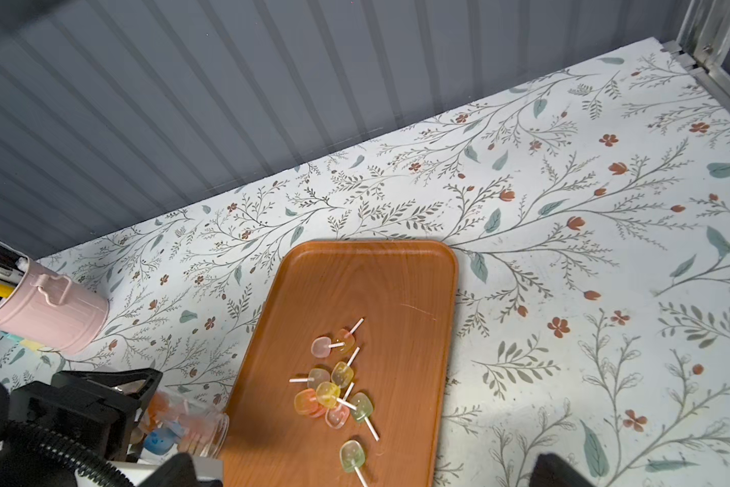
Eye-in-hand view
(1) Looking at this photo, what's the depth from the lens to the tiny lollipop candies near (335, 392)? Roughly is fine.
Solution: 330 mm
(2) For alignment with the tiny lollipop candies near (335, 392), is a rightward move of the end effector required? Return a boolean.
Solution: False
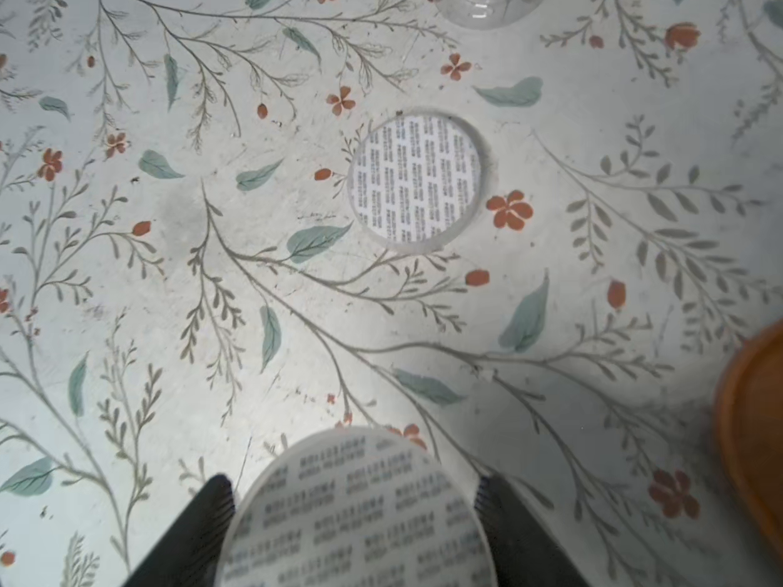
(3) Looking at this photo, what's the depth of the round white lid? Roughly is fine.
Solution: 78 mm
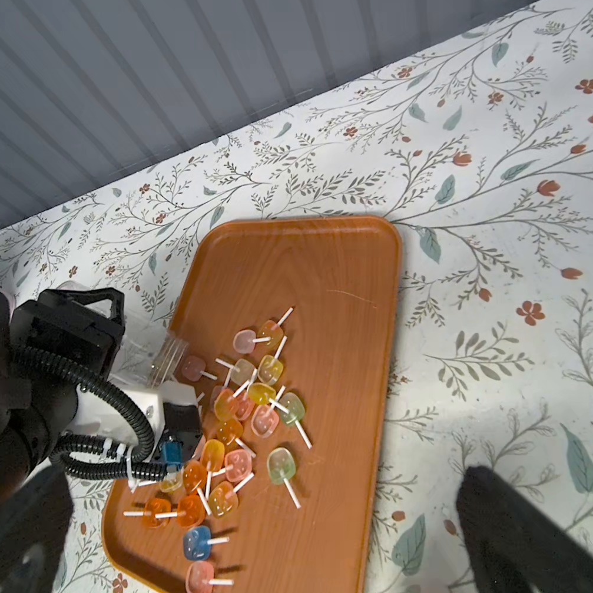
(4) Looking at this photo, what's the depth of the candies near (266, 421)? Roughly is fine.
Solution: 321 mm
